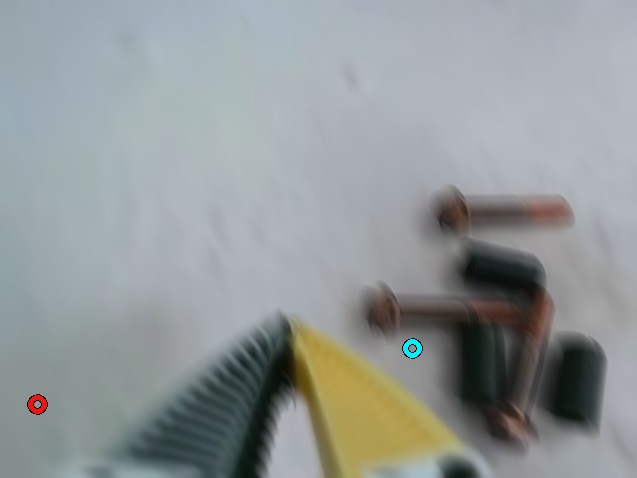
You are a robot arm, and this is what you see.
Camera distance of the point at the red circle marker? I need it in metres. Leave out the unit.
0.193

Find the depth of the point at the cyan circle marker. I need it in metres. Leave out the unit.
0.215

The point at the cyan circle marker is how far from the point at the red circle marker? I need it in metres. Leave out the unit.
0.168

